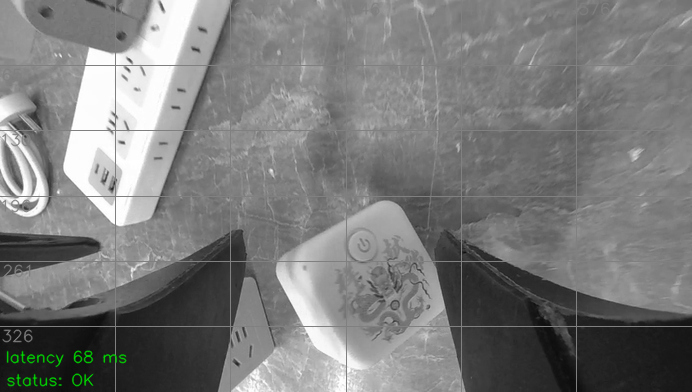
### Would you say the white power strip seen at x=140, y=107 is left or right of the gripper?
left

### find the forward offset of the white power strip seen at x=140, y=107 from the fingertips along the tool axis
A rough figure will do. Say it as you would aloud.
eleven centimetres

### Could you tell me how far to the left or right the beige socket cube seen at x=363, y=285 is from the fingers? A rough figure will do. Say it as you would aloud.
right by one centimetre

